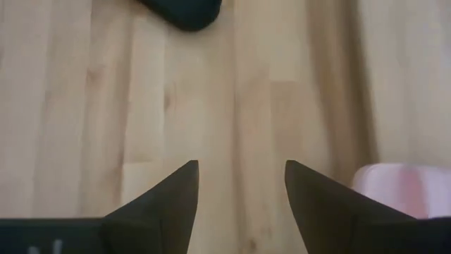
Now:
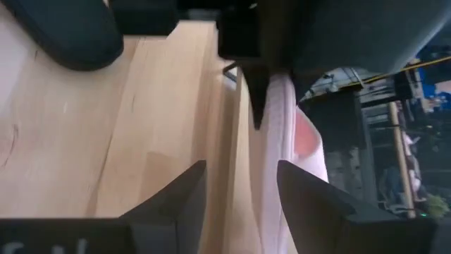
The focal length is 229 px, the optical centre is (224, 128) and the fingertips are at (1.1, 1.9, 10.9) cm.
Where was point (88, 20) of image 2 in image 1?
out of view
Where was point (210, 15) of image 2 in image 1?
out of view
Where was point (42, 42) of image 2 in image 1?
[169, 19]
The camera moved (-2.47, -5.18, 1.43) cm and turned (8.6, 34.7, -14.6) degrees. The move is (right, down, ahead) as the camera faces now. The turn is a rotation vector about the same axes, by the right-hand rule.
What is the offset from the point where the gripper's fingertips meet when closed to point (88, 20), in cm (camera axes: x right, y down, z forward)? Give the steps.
Match in image 1: out of view, so can't triangulate
Depth ≈ 22.5 cm
Right of the camera ≈ -13.5 cm
Down from the camera ≈ -10.7 cm
From the fingertips = (right, down, depth) − fingertips = (-13.5, -10.7, 22.5) − (1.1, 1.9, 10.9) = (-14.6, -12.6, 11.6) cm
Between the fingers? no
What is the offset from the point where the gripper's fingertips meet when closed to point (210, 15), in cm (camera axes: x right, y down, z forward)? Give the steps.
Match in image 1: out of view, so can't triangulate
Depth ≈ 12.2 cm
Right of the camera = (x − centre x) × depth / focal length = (210 − 224) × 12.2 / 229 = -0.7 cm
Down from the camera = (y − centre y) × depth / focal length = (15 − 128) × 12.2 / 229 = -6.0 cm
From the fingertips = (right, down, depth) − fingertips = (-0.7, -6.0, 12.2) − (1.1, 1.9, 10.9) = (-1.8, -7.9, 1.3) cm
Between the fingers? no
